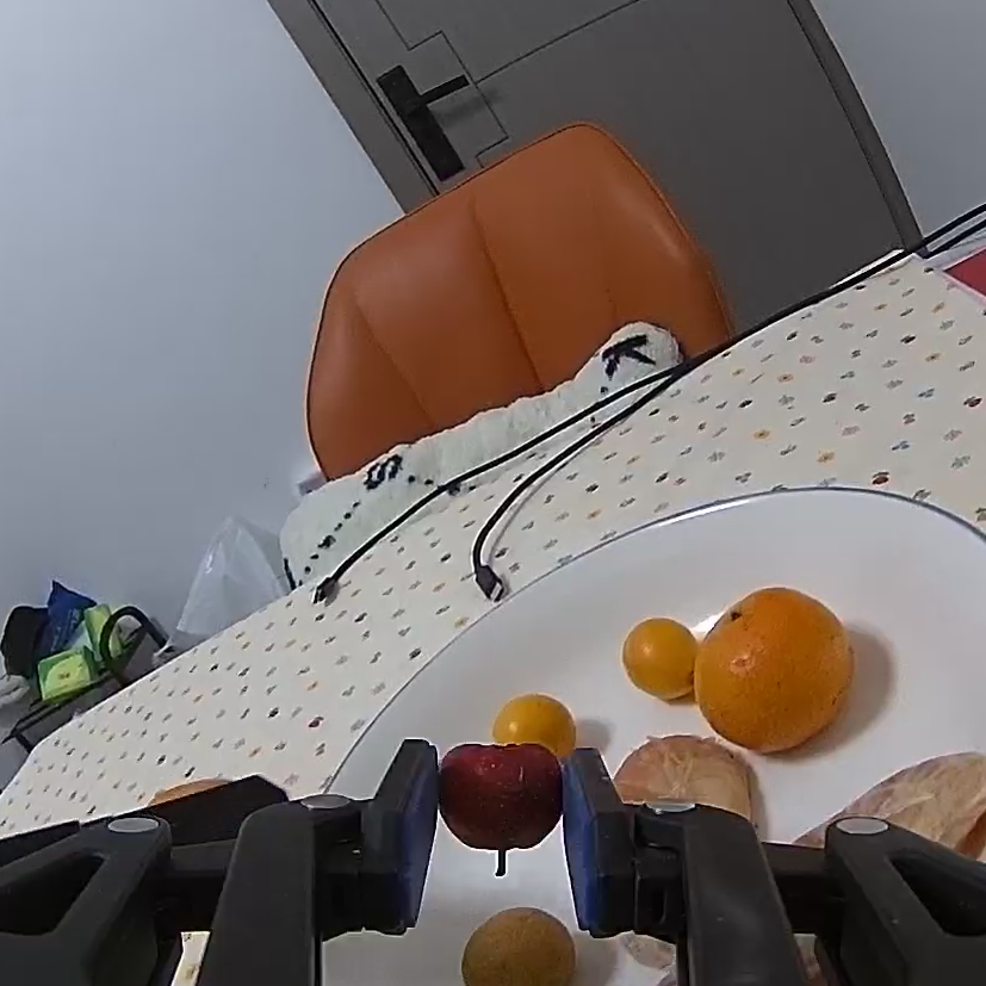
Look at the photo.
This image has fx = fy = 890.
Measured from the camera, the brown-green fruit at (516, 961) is 18 centimeters away.
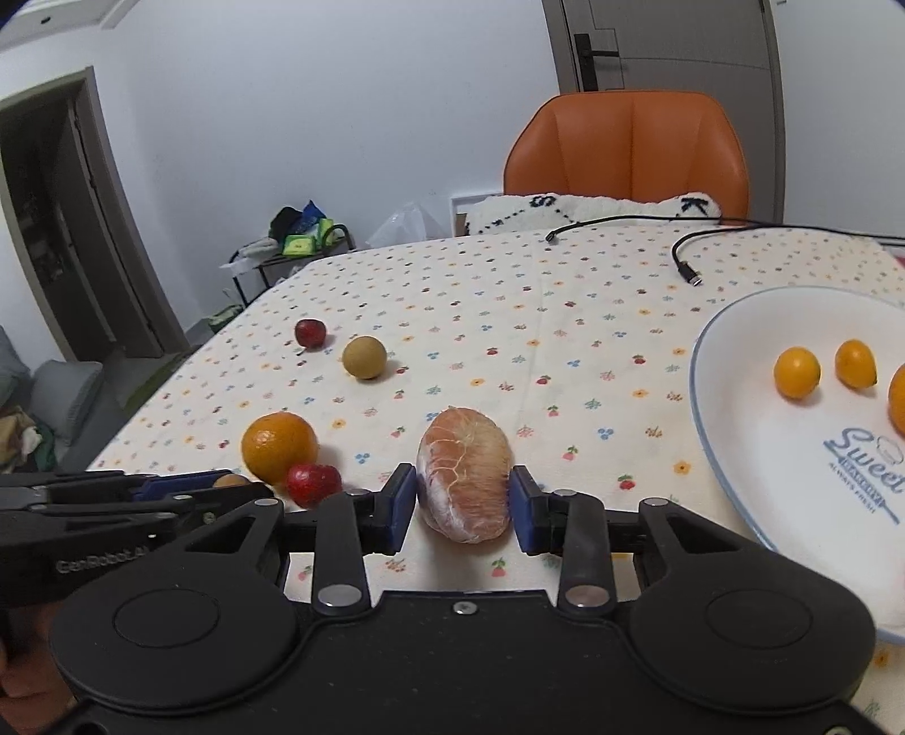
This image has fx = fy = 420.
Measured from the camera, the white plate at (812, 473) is 13 centimeters away.
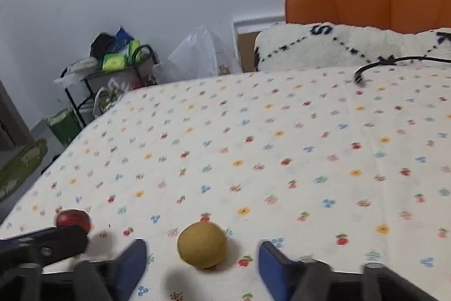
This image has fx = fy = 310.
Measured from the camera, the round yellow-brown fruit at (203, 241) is 16 centimeters away.
